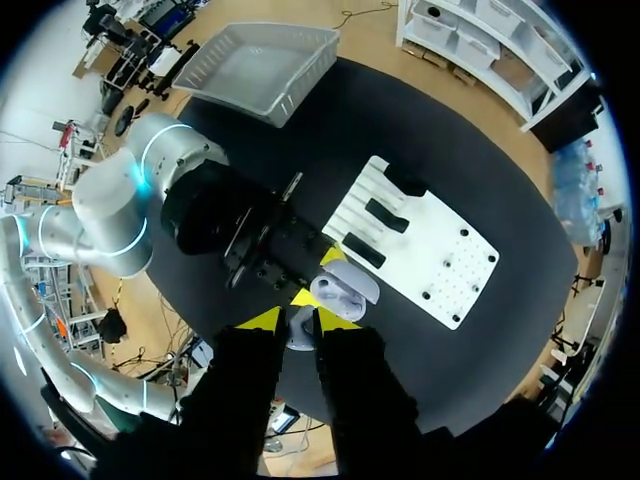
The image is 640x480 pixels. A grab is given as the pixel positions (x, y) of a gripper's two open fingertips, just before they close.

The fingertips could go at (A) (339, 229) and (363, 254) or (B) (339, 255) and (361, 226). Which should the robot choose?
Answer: B

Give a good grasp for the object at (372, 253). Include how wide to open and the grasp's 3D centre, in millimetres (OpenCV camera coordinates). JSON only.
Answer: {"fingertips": [[354, 261], [371, 237]], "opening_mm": 42, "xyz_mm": [83, 24, 307]}

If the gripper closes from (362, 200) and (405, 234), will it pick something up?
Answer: Yes

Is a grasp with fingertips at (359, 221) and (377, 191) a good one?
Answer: Yes

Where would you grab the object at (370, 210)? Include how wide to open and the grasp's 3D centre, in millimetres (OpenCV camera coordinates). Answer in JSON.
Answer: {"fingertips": [[376, 228], [391, 206]], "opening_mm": 42, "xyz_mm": [116, -24, 303]}

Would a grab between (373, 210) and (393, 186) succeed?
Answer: No

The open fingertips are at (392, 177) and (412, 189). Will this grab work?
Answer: No

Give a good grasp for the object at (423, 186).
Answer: [[394, 196], [409, 172]]

